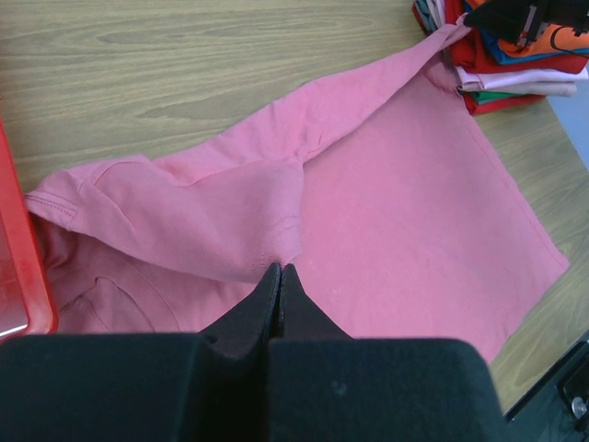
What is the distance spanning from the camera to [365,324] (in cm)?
39.2

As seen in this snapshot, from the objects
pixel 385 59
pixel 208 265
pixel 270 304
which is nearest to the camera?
pixel 270 304

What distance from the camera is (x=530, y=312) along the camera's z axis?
0.50 metres

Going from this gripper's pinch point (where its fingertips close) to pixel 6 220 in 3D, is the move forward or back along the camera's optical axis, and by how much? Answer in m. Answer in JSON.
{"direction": "forward", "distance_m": 0.075}

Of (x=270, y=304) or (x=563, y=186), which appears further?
(x=563, y=186)

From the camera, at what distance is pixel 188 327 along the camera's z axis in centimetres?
31.6

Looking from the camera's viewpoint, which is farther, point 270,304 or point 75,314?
point 75,314

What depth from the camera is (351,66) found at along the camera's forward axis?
1.653 feet

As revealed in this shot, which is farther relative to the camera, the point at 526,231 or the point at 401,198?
the point at 526,231

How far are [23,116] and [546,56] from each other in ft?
2.16

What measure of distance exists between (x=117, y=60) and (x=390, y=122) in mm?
343

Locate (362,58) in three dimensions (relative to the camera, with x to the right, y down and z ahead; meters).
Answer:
(0.094, -0.242, 0.519)

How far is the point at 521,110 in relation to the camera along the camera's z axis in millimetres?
648

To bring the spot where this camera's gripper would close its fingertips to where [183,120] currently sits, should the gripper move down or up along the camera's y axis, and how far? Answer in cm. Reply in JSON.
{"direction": "up", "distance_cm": 13.0}

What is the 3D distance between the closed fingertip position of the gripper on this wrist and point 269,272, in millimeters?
18

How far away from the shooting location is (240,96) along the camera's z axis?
41.6 centimetres

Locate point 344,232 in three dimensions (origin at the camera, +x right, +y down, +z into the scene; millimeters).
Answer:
(55, 8, 416)

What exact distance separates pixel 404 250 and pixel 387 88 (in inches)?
8.88

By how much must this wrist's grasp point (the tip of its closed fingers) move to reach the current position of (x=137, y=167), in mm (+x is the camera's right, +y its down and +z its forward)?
(-115, -63, 124)

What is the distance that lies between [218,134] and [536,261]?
0.50 metres

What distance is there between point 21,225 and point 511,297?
0.55 meters

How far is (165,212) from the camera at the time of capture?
0.843 feet

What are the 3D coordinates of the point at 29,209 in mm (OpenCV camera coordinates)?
(-196, -12, 261)

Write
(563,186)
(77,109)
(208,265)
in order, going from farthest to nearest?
(563,186)
(77,109)
(208,265)

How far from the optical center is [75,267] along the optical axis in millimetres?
292

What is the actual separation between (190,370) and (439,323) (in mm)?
448

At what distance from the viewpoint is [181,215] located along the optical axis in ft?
0.84
